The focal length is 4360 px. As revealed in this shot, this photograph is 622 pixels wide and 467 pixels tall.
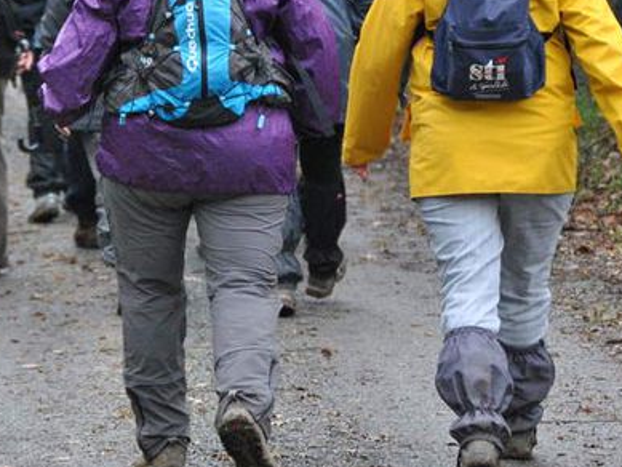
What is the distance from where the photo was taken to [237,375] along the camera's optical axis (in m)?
13.5

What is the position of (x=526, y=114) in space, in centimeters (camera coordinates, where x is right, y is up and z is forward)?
(67, 37, 1355)

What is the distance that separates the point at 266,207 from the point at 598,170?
659 inches

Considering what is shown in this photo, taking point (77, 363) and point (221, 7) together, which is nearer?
point (221, 7)

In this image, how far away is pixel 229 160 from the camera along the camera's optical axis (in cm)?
1346

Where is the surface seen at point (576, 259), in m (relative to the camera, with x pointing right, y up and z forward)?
(1.51, -0.15, 24.91)

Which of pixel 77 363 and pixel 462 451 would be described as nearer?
pixel 462 451

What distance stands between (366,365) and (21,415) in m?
2.06

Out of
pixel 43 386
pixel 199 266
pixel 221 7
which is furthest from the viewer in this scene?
pixel 199 266

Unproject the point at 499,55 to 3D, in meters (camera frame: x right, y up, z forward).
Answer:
(0.57, 0.54, 13.24)

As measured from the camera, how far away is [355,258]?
82.4 feet

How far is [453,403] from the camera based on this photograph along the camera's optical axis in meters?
13.6

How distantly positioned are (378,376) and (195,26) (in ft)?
15.5

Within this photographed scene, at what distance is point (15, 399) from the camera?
17399 millimetres

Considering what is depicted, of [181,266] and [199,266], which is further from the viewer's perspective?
[199,266]

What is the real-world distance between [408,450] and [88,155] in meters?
9.30

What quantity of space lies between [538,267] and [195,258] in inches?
432

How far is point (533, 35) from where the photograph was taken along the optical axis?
43.7 ft

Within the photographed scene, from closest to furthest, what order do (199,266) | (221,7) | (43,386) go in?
(221,7)
(43,386)
(199,266)

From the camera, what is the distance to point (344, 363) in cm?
1838

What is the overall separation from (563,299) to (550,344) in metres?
2.70

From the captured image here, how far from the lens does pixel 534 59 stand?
13342 mm

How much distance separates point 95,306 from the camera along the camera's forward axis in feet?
71.7
